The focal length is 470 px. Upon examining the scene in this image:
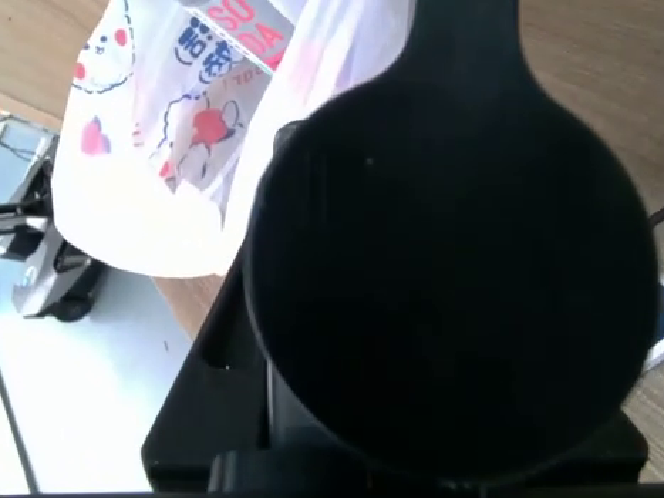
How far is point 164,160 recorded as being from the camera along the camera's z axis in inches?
15.92

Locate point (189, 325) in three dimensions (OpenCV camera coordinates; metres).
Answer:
(-0.119, 0.063, 0.379)

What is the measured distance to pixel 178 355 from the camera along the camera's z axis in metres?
1.308

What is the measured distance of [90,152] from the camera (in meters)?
0.368

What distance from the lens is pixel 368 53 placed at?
28.4 centimetres

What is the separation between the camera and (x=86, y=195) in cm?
35.8

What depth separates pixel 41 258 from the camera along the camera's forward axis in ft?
4.900

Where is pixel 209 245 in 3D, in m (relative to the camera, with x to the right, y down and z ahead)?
(-0.085, -0.003, 0.318)

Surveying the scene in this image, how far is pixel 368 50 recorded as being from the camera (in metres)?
0.284

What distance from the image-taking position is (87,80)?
0.358 meters

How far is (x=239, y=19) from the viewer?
0.230 meters
